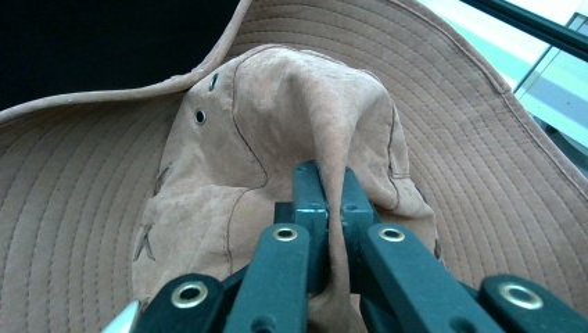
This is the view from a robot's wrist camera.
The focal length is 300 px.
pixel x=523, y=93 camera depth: 1.226 metres
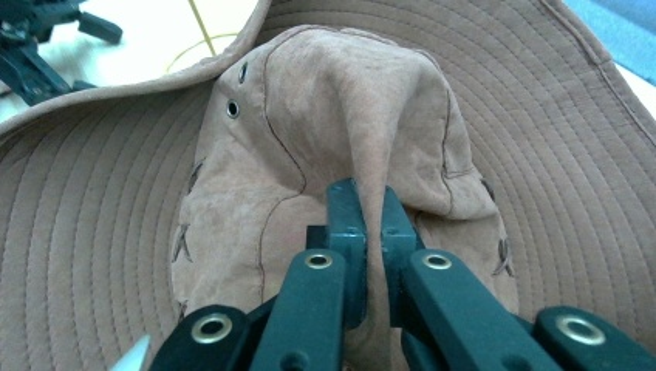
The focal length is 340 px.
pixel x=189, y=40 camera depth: 0.446 metres
